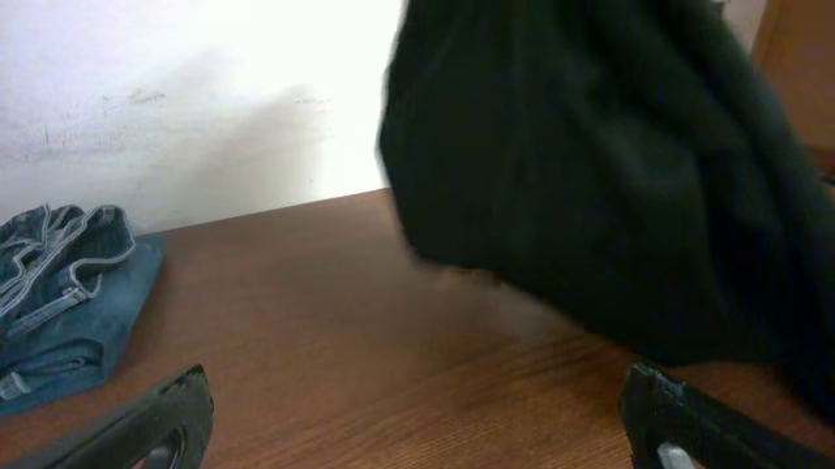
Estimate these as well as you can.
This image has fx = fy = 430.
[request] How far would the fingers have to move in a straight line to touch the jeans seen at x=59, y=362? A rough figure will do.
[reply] Approximately 35 cm.
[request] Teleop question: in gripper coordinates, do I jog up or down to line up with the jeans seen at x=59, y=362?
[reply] Down.
